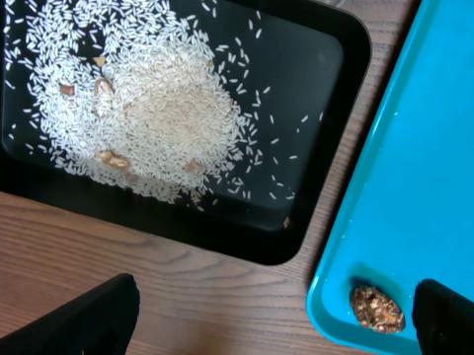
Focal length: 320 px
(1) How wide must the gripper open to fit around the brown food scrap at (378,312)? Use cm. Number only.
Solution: 3.4
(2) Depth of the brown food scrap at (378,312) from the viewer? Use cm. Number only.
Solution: 27.5
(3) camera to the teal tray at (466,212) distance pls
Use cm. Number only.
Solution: 27.2
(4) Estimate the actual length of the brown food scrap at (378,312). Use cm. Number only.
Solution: 5.3
